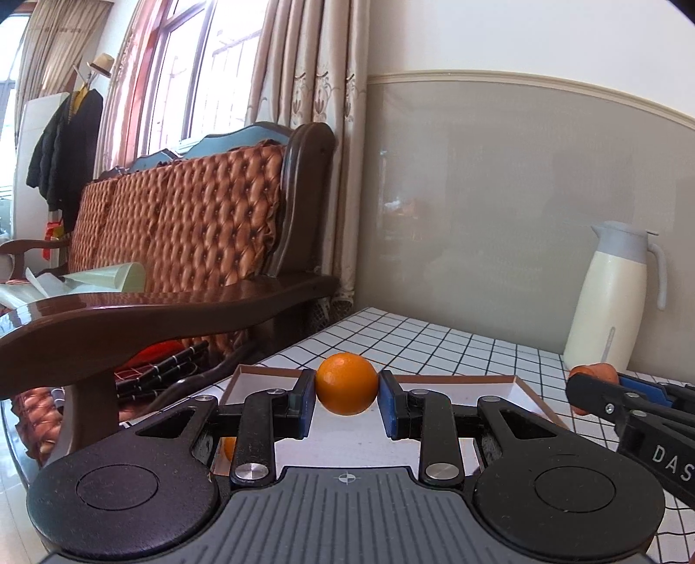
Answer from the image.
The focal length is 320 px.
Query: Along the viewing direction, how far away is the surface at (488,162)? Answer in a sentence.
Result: It's roughly 22.5 in from the lens.
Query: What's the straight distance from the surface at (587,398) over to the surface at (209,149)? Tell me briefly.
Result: Around 37.0 in, point to point.
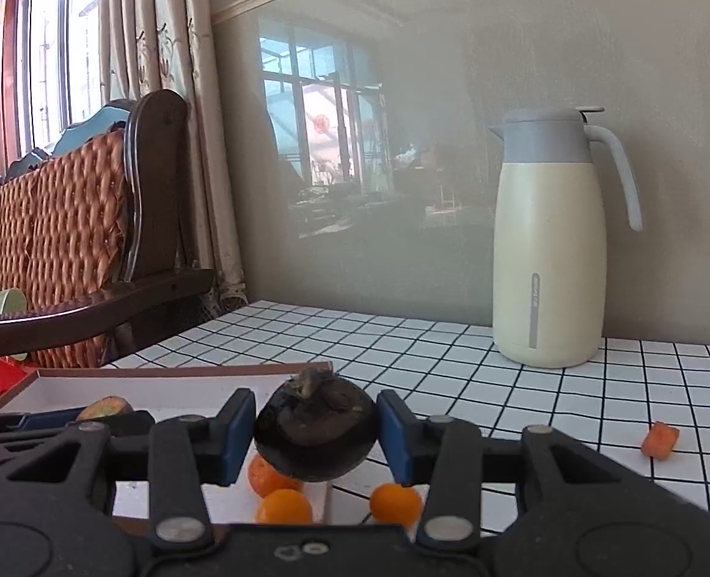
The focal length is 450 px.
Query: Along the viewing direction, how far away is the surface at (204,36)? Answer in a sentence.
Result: It's roughly 27.8 in from the lens.
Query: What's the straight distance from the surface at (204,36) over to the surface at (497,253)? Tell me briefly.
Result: Around 25.0 in, point to point.
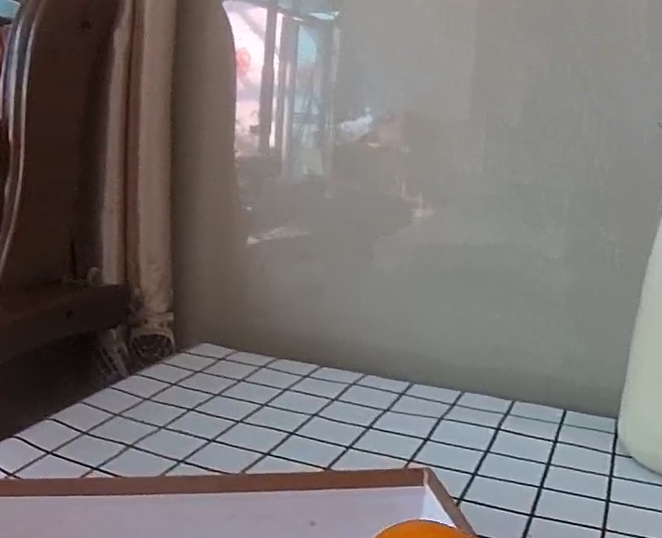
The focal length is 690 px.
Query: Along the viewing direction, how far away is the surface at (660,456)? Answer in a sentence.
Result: It's roughly 17.5 in from the lens.
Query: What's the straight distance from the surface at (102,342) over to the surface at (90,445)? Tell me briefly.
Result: Around 10.5 in, point to point.
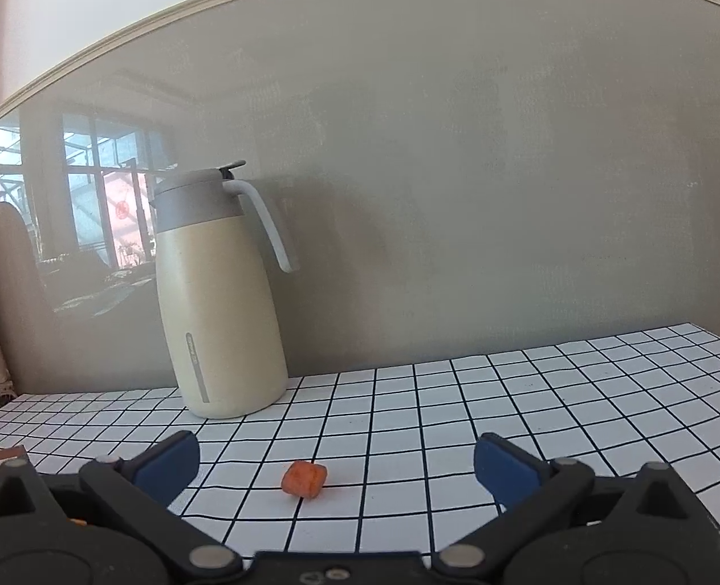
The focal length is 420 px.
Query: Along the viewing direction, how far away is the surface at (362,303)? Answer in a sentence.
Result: It's roughly 21.4 in from the lens.
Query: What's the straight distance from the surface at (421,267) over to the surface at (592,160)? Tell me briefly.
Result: Around 10.9 in, point to point.
